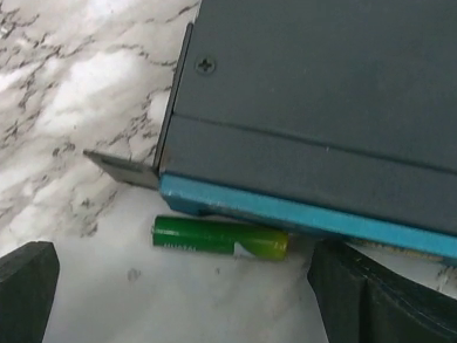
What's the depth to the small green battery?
0.146 meters
